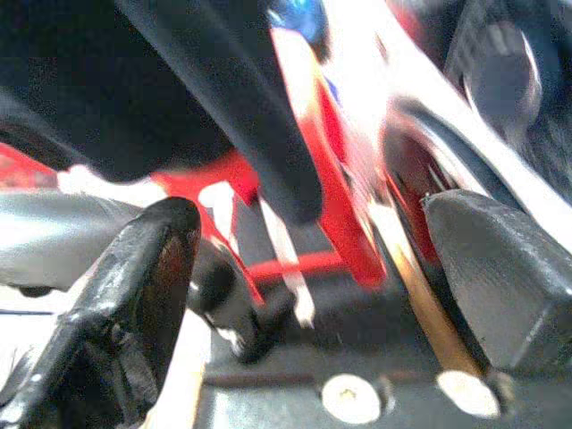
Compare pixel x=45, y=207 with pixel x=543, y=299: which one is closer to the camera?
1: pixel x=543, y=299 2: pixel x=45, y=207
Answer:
1
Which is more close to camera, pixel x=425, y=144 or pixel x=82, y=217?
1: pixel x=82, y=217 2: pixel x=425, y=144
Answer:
1
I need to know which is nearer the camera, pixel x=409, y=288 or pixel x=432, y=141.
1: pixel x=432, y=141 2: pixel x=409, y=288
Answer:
1
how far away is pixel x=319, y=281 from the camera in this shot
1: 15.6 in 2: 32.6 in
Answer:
2
